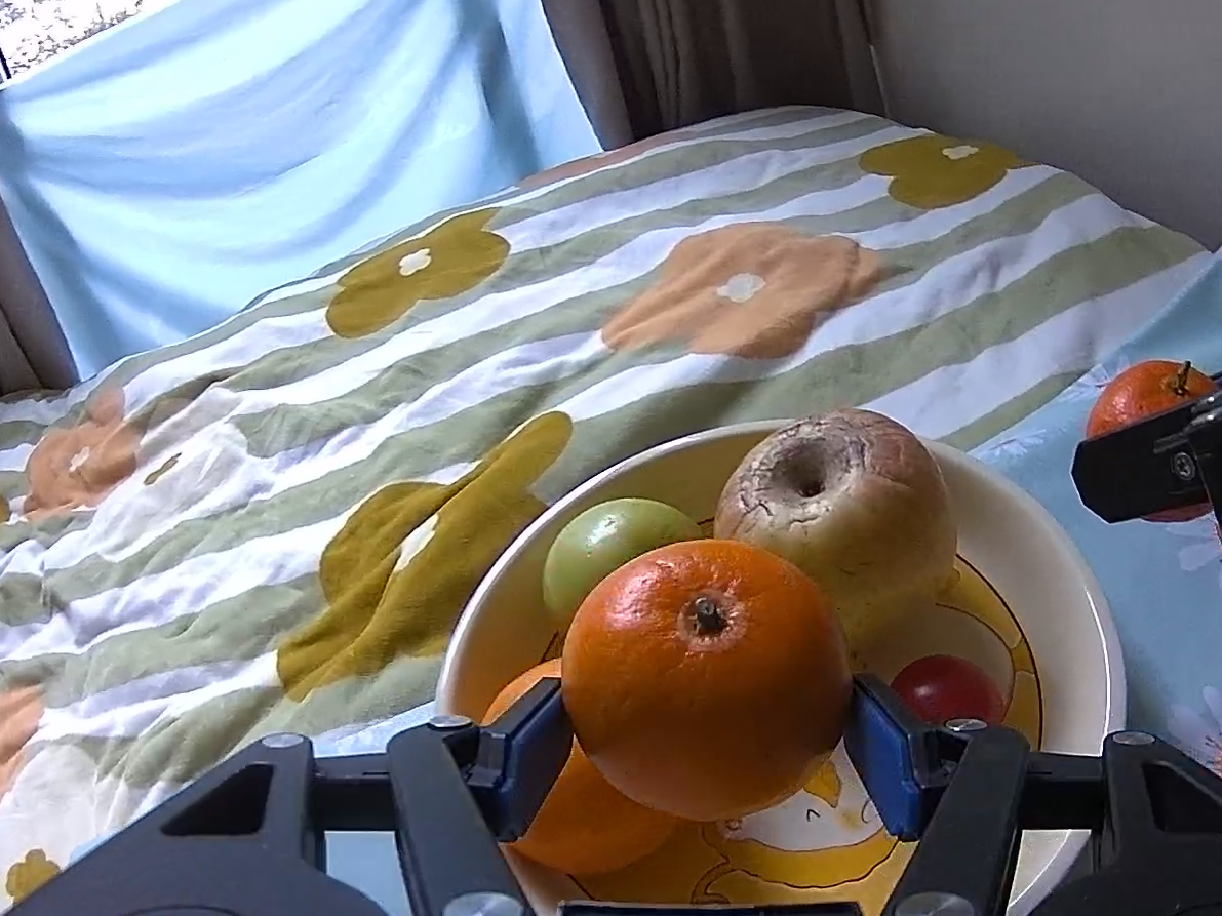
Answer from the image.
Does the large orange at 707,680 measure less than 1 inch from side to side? Nope
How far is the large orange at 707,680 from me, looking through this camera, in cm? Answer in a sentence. The large orange at 707,680 lies at roughly 12.5 centimetres from the camera.
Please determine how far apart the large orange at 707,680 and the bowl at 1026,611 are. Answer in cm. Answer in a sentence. The segment joining the large orange at 707,680 and the bowl at 1026,611 has a length of 14.5 centimetres.
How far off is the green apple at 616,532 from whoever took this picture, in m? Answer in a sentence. In camera coordinates, the green apple at 616,532 has a depth of 0.229 metres.
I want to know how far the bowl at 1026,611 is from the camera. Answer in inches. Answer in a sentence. The range from the camera to the bowl at 1026,611 is 9.0 inches.
